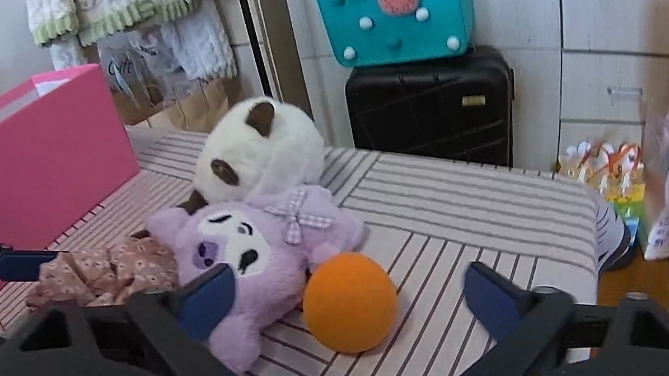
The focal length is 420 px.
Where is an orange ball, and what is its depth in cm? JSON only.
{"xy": [350, 302], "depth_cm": 16.0}
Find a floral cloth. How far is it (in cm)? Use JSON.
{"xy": [103, 269], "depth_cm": 18.5}
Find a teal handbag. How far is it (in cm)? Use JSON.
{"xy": [394, 11], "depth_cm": 78.3}
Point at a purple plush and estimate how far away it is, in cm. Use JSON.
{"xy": [243, 252], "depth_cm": 18.8}
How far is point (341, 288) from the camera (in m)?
0.163
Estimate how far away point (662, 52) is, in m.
0.768
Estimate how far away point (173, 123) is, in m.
1.145
